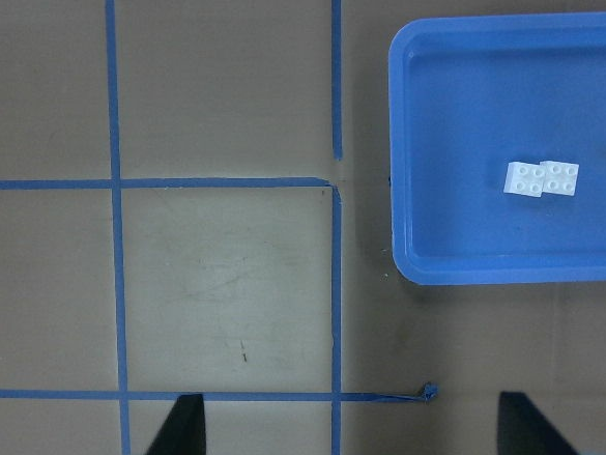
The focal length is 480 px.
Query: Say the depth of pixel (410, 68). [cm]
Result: It's about 50.0 cm away.
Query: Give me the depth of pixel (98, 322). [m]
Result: Looks like 0.545 m.
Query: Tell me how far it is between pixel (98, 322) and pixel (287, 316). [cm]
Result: It's about 21.2 cm.
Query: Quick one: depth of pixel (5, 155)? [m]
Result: Approximately 0.535 m.
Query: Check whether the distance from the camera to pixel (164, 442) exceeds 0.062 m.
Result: yes
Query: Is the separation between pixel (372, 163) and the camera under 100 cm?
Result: yes
